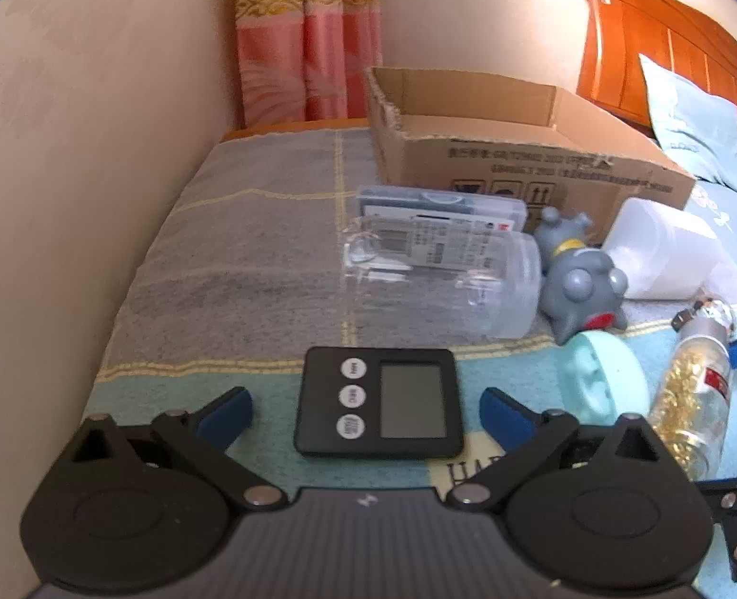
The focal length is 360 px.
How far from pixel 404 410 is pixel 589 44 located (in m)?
1.188

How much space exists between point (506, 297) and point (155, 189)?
276mm

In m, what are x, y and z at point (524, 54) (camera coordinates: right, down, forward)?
(0.496, -0.783, 0.850)

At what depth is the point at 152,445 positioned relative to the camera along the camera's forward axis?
7.6cm

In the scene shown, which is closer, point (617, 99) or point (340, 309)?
point (340, 309)

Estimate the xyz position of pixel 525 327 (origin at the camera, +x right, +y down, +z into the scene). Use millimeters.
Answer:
(71, 13, 150)

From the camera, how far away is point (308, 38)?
394mm

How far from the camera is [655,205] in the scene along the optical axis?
0.533ft

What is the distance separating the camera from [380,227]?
178 millimetres

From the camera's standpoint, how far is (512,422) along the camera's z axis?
109 millimetres

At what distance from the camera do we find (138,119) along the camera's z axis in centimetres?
21.3

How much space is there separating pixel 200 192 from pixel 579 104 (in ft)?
1.379

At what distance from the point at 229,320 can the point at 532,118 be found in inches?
16.76

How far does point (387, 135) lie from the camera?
0.654 ft

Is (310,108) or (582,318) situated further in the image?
(310,108)

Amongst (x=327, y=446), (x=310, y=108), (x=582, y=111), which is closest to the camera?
(x=327, y=446)

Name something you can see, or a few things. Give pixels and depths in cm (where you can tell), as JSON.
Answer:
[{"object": "wall", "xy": [85, 176], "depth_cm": 16.1}, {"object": "flat plastic case", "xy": [443, 207], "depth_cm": 16.7}, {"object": "black digital timer", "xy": [379, 407], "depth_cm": 14.1}, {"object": "clear jar", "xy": [443, 282]}]

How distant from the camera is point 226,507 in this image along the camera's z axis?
0.054m
